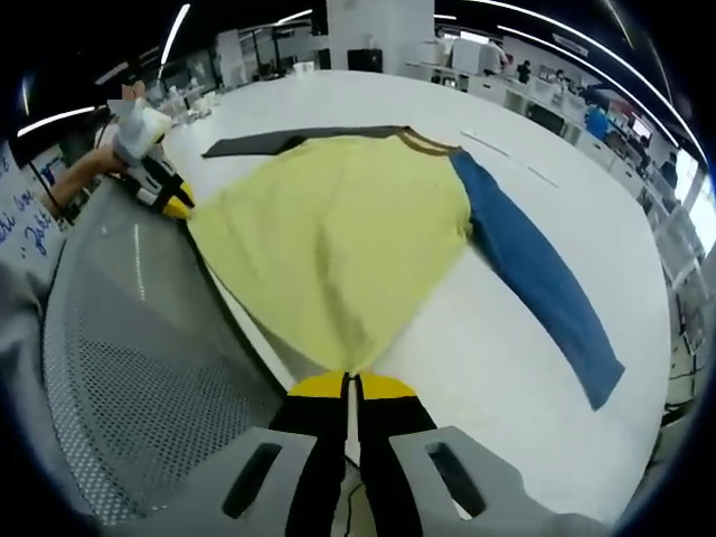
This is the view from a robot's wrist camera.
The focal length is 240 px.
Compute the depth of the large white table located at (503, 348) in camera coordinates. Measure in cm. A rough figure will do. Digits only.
18
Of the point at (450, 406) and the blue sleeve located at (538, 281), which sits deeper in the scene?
blue sleeve located at (538, 281)
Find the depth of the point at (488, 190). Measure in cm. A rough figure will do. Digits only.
31
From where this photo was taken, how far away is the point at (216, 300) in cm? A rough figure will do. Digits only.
23
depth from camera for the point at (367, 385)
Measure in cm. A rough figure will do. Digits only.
9
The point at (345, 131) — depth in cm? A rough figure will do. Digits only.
43
